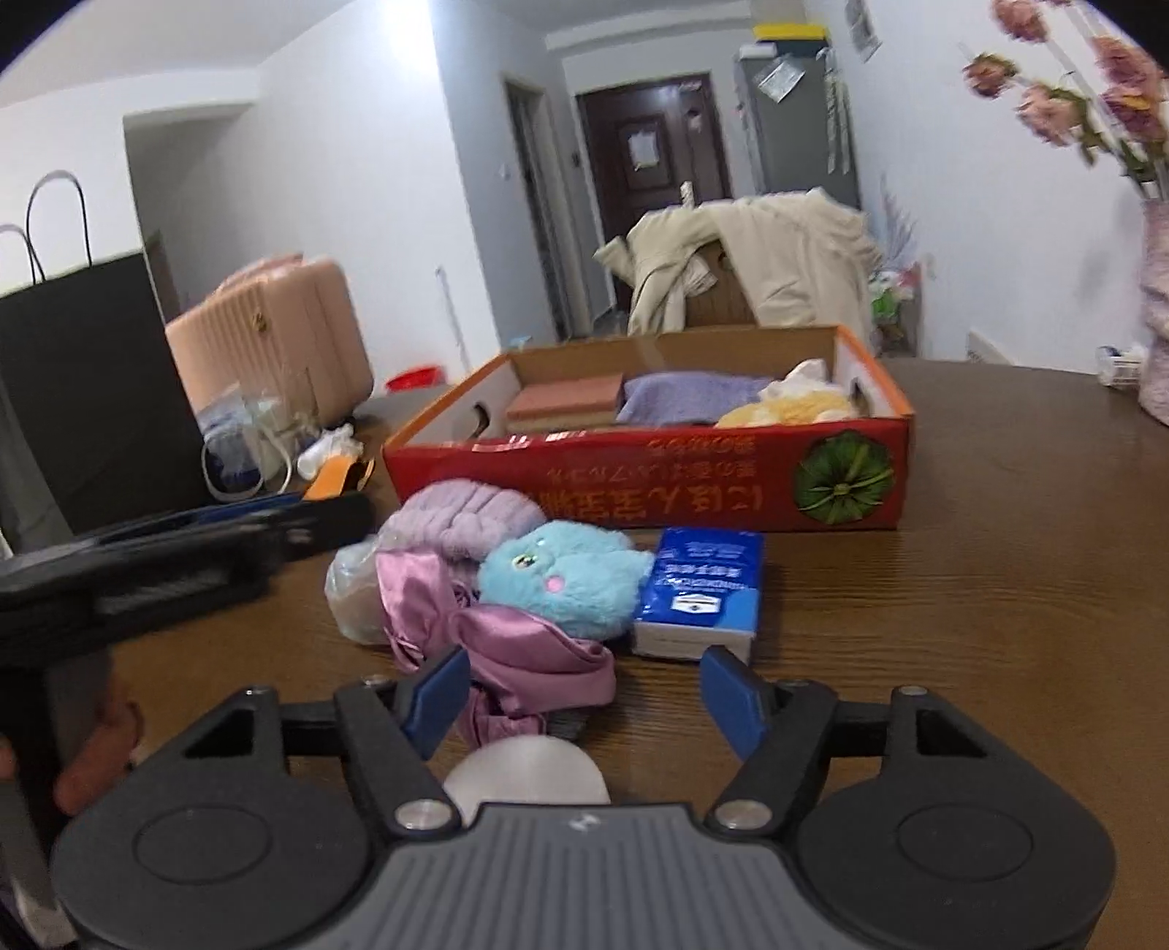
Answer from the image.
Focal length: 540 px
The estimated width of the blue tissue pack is 2.1 inches.
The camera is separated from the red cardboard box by 10.8 inches.
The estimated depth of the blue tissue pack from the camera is 9.3 inches.
